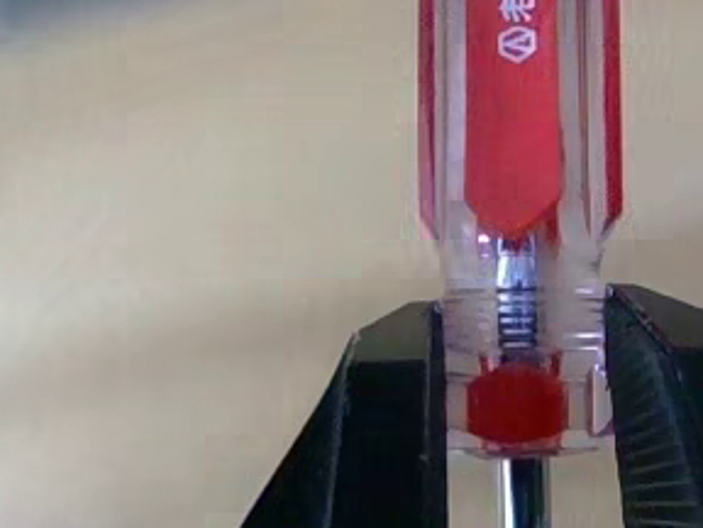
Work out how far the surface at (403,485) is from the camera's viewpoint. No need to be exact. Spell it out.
seven centimetres
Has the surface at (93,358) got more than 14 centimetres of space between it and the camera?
yes
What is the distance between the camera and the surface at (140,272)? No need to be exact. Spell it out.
twenty-three centimetres
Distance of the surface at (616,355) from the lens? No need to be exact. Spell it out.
nine centimetres
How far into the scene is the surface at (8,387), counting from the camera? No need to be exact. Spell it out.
twenty-two centimetres
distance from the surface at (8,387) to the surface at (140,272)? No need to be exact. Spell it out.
four centimetres
